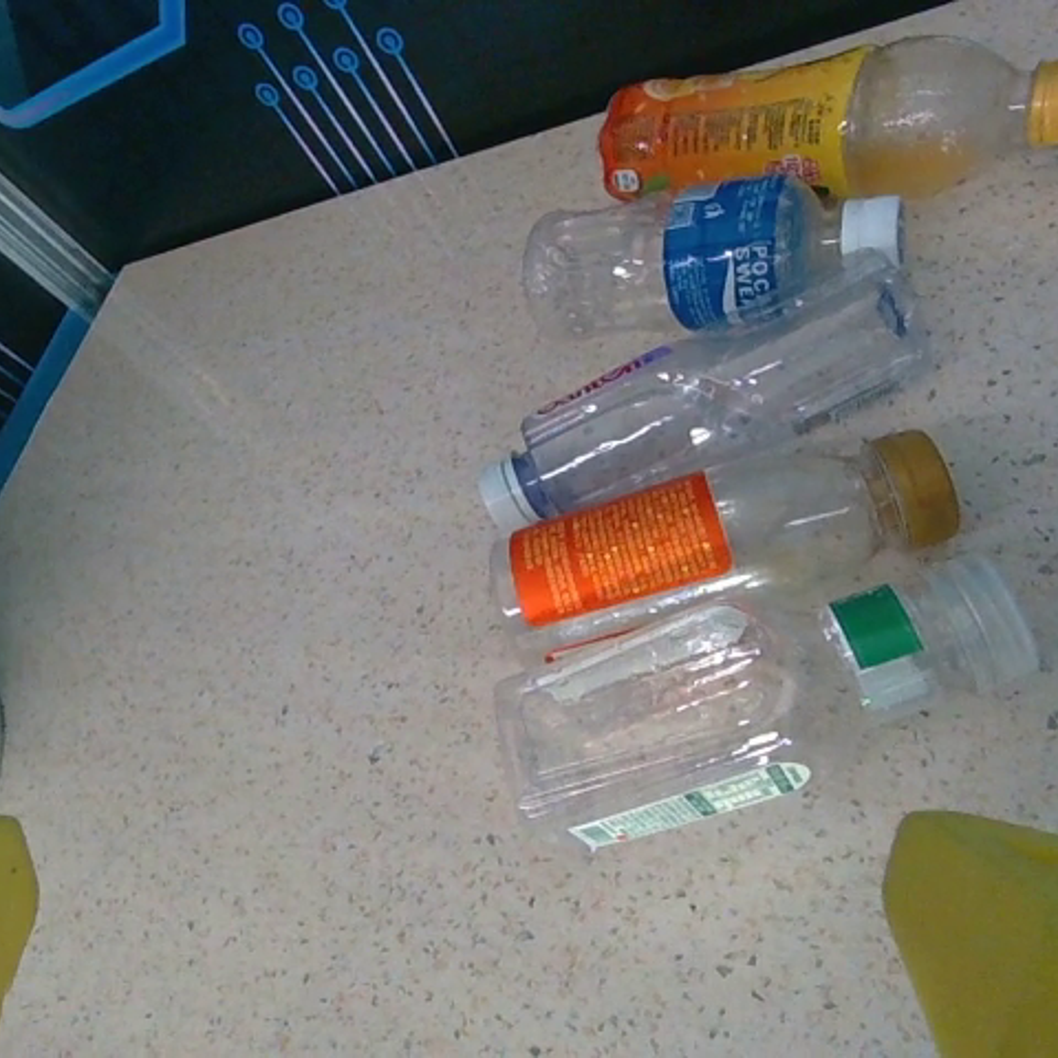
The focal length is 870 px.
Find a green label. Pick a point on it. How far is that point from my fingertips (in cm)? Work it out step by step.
Where the fingertips would meet: at (456, 858), depth ~ 9.3 cm
Green label: at (873, 622), depth ~ 25.8 cm
Forward = object depth - fingertip depth = 25.8 - 9.3 = 16.5 cm
Right of the fingertips ~ 12.8 cm
Down from the fingertips ~ -0.9 cm
Straight-line distance = sqrt(forward**2 + right**2 + down**2) = sqrt(16.5**2 + 12.8**2 + (-0.9)**2) = 20.9 cm
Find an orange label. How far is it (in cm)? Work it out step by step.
Location: (653, 541)
Opposite edges: (515, 585), (719, 520)
Span in pixels = sqrt((719 - 515)**2 + (585 - 520)**2) = 214 px
Real span ~ 7.4 cm
Distance from the camera = focal length * real span / span in pixels = 870 * 7.4 / 214 = 30.1 cm
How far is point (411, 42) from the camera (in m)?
0.552
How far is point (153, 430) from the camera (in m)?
0.628
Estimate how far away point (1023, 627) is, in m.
0.244
